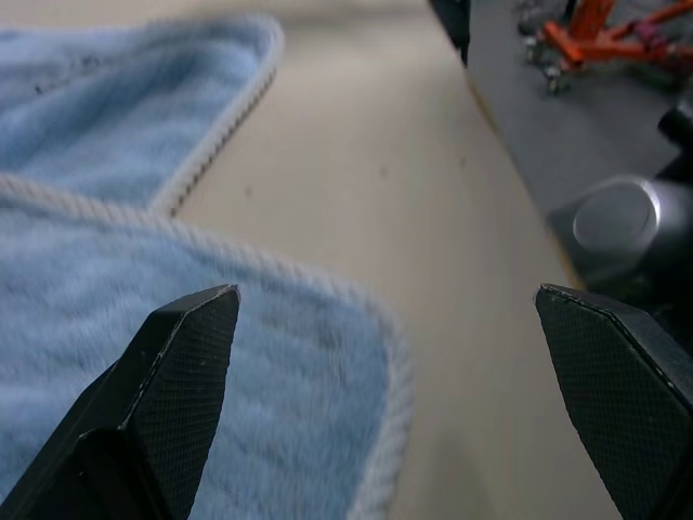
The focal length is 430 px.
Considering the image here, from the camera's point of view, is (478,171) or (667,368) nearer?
(667,368)

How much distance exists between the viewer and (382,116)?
0.217 m

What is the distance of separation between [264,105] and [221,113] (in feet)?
0.075

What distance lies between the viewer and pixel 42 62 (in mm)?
258

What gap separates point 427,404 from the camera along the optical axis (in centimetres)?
12.0

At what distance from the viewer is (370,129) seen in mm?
210

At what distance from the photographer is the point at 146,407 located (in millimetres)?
61

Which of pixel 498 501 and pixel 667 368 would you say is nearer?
pixel 667 368

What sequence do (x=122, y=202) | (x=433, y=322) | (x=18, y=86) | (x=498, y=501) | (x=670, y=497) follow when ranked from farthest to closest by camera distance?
(x=18, y=86), (x=122, y=202), (x=433, y=322), (x=498, y=501), (x=670, y=497)

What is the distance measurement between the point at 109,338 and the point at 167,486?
0.281ft

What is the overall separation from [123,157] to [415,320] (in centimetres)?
15.0

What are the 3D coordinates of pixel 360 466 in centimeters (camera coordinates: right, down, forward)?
(0.3, 5.2, 10.9)

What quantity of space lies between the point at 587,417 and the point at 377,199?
117mm

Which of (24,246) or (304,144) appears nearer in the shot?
(24,246)

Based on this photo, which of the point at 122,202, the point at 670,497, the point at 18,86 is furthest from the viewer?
the point at 18,86

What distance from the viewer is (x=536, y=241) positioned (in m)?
0.160

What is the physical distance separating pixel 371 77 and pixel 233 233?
0.137 metres

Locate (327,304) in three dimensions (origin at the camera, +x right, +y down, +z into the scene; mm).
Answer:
(-6, 13, 141)

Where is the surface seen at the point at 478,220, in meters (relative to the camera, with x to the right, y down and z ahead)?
(0.052, -0.017, 0.169)

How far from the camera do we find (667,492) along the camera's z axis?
0.060 m

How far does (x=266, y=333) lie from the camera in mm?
134

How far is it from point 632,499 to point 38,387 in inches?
5.72

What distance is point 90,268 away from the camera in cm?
15.1
